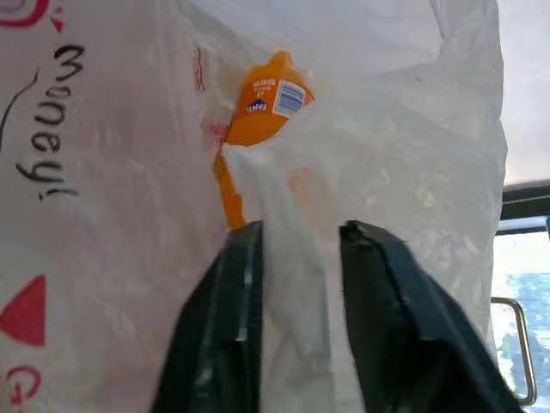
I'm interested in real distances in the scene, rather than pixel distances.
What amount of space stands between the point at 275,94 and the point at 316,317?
13.0 cm

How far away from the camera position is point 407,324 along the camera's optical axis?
6.1cm

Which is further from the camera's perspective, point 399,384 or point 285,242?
point 285,242

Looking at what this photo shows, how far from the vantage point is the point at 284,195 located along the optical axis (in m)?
0.093

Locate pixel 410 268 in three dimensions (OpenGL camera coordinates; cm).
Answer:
(3.0, -1.3, -7.3)

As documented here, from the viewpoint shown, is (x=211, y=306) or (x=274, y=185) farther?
(x=274, y=185)

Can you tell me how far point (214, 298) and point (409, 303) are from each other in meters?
0.037

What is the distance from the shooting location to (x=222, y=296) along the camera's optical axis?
0.217 ft

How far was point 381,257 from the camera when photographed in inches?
2.88

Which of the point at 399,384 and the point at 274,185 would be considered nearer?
the point at 399,384

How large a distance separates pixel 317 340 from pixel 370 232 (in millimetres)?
31

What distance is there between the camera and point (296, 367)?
85 millimetres

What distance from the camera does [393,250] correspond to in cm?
7.5

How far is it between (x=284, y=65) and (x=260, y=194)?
127 mm

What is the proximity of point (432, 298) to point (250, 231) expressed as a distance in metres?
0.042

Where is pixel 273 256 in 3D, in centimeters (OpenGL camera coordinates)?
(0.1, -1.4, -9.1)

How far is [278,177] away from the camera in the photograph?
97 millimetres

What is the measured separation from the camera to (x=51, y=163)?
11.8 centimetres

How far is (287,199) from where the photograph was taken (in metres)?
0.092

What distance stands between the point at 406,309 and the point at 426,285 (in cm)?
1.0

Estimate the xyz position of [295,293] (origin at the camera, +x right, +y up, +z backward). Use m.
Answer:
(0.007, -0.024, -0.091)
